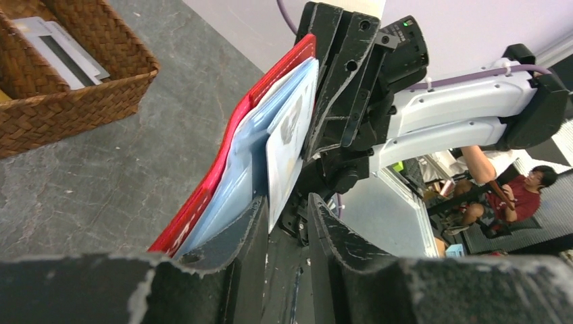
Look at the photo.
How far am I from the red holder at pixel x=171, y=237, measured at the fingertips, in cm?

Approx. 6.0 centimetres

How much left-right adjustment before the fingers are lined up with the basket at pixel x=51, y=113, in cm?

Left 19.7 centimetres

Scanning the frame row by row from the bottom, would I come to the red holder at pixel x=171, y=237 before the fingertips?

Yes

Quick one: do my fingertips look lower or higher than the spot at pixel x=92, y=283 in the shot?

Higher

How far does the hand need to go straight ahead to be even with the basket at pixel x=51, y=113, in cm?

Approx. 10.6 centimetres

